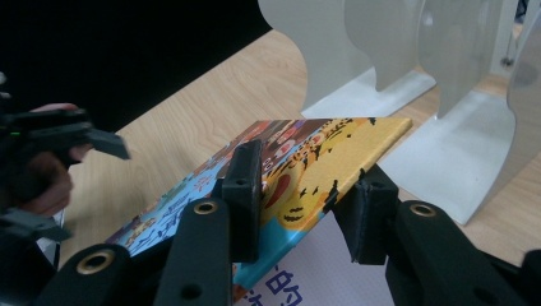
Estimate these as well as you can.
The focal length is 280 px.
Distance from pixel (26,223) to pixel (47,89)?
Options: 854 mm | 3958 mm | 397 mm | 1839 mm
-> 854 mm
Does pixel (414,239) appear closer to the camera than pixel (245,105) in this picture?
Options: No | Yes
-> Yes
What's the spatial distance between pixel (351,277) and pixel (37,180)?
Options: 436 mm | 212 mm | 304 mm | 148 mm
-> 304 mm
